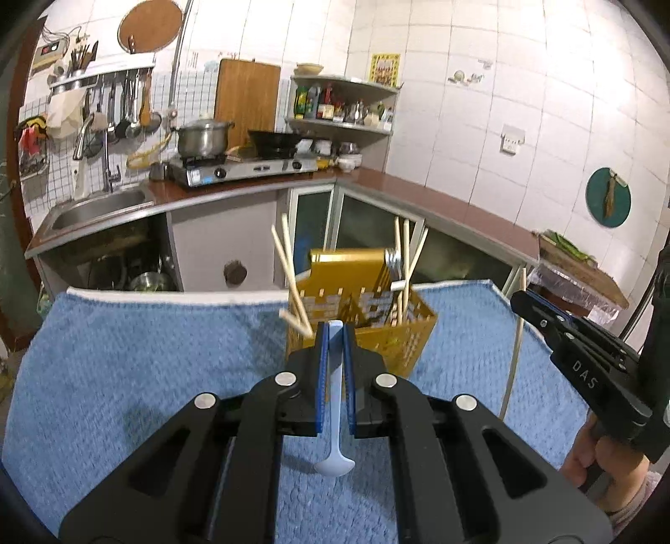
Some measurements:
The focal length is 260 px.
Input: does the spot at pixel x=313, y=110 sit closer to the lens than the blue towel near x=126, y=368 does
Write 1 for yes and 0 for no.
Output: 0
Input: does the spot at pixel x=542, y=151 sit closer to the lens than the fork near x=392, y=262 does
Write 1 for yes and 0 for no.
Output: 0
Input: does the spot at pixel x=526, y=294 sit closer to the lens than the spot at pixel x=485, y=284 does
Write 1 for yes and 0 for no.
Output: 1
Input: does the spot at pixel x=499, y=180 sit closer to the lens than the spot at pixel x=445, y=285 does
Write 1 for yes and 0 for no.
Output: 0
Input: Estimate the camera's range to the spot at pixel x=241, y=139. Measure in cm. Number only.
Output: 138.0
Input: How far from the fork near x=392, y=262 is the blue towel near x=126, y=368? Measure in cm. Number only.
Output: 38.6
Input: Next, the distance between the spot at pixel x=241, y=139 and the spot at pixel x=445, y=285. Measure in cm. Number only.
Output: 142.8
